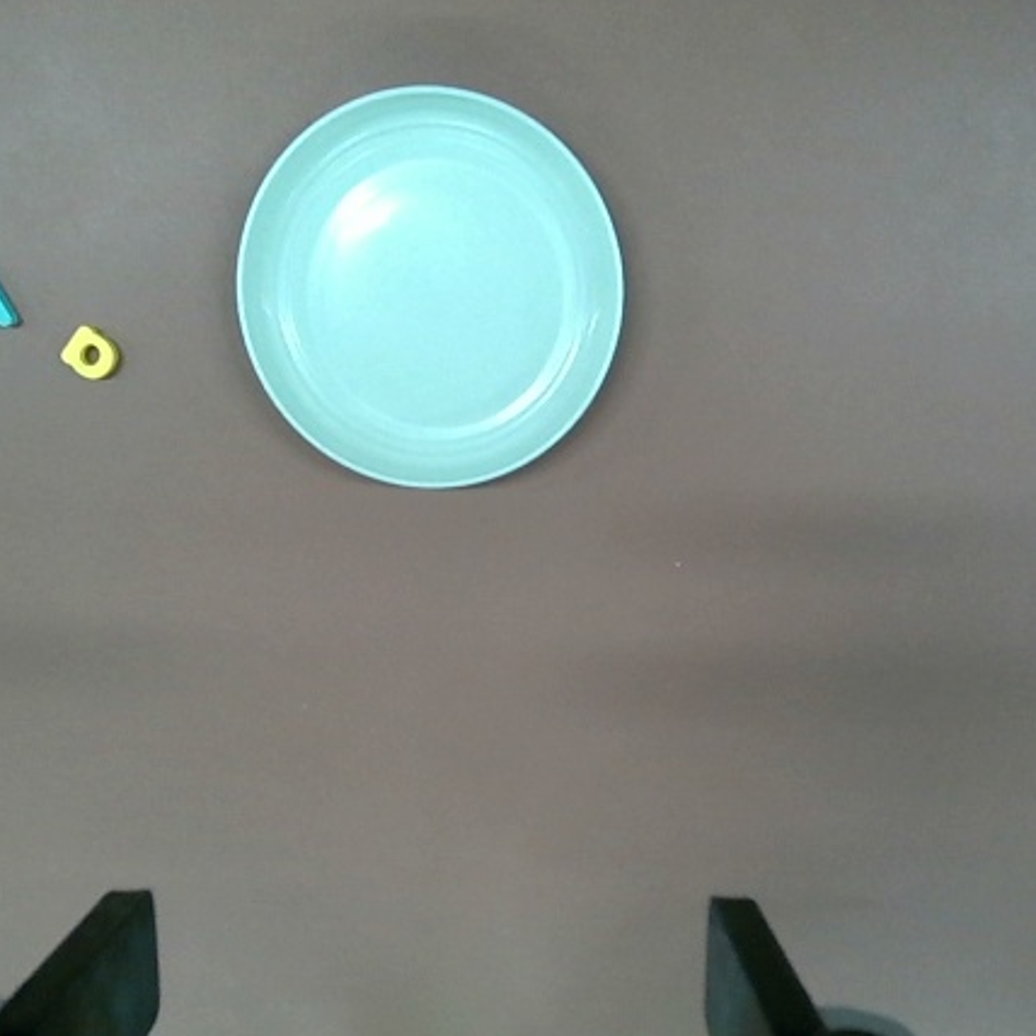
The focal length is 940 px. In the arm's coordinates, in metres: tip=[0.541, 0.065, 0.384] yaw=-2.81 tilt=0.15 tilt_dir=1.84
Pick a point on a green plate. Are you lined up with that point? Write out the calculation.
Green plate: at (429, 286)
Where the gripper would land: (482, 504)
Error right in the picture ≈ -0.026 m
Error up in the picture ≈ 0.120 m
Picture right, in the arm's axes = (cos(yaw), sin(yaw)) = (cos(-2.81), sin(-2.81)) = (-0.946, -0.326)
Picture up, in the arm's axes = (-sin(yaw), cos(yaw)) = (0.326, -0.946)
Move = error right × picture right + error up × picture up = -0.026 × (-0.946, -0.326) + 0.120 × (0.326, -0.946) = (0.064, -0.105) m
Goal = tip + move = (0.541, 0.065) + (0.064, -0.105) = (0.605, -0.040) m
Distance to move = √(0.064² + (-0.105)²) = 0.123 m
Lined up (within 0.02 m)? 0.123 ≥ 0.02, so no
